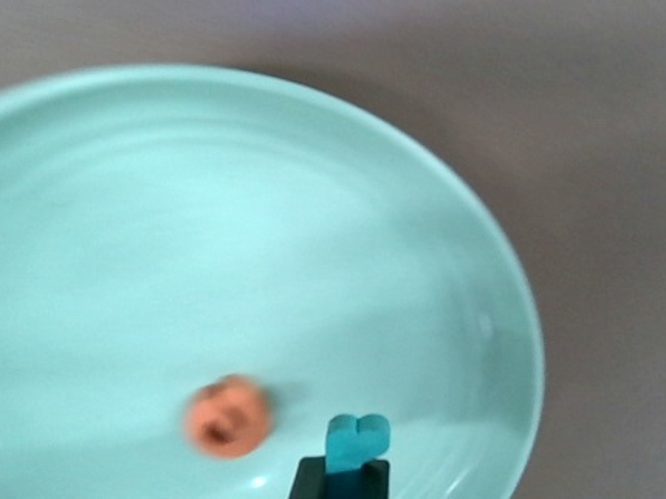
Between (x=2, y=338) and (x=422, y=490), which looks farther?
(x=422, y=490)

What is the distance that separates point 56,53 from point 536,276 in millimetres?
154

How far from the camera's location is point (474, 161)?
18.1 cm

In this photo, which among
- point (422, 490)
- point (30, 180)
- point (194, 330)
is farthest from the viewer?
point (422, 490)

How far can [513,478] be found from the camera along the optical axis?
7.39 inches

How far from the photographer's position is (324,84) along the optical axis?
170 mm

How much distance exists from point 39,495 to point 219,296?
9.0 cm

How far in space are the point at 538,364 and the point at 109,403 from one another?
133 mm

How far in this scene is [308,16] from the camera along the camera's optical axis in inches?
6.44

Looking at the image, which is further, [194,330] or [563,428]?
[563,428]

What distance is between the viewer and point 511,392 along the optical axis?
186 millimetres

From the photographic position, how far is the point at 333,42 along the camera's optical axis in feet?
0.546

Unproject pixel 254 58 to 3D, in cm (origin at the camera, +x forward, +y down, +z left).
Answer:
(16.6, -5.1, 2.1)

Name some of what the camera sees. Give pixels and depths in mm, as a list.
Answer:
- green plate [398, 214]: 173 mm

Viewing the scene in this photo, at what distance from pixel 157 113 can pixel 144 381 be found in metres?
0.084

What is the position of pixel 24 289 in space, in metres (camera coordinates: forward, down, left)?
(0.175, 0.011, 0.086)

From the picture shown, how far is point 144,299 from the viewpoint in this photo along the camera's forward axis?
181 mm

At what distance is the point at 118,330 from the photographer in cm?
18.3
